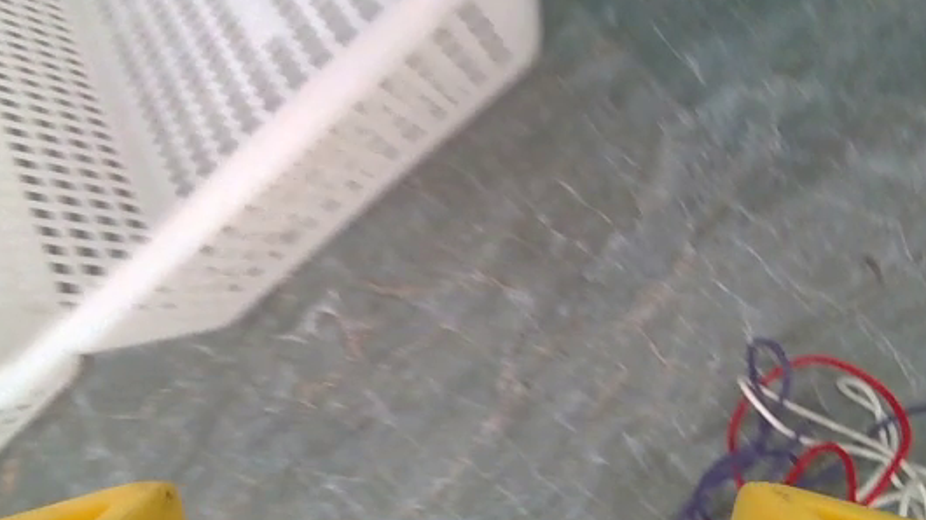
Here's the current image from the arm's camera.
Question: If the robot shifts sideways to the camera's right, does it go away from or toward the white basket seen at 173,54?
Answer: away from

Question: Suppose the picture is rotated 270 degrees counterclockwise. Is the white basket seen at 173,54 then in the top or bottom half?
Answer: top

